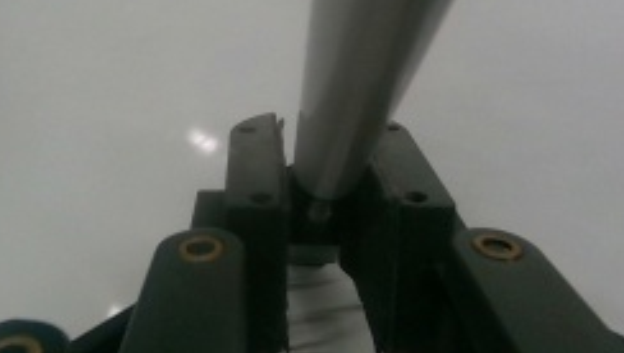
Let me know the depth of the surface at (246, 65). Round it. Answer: It's roughly 6 inches from the lens.
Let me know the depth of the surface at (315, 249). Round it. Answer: It's roughly 4 inches from the lens.
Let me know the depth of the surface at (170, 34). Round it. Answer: It's roughly 6 inches from the lens.
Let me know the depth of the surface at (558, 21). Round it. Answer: It's roughly 5 inches from the lens.
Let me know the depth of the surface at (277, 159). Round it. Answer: It's roughly 4 inches from the lens.
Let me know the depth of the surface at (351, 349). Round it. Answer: It's roughly 5 inches from the lens.
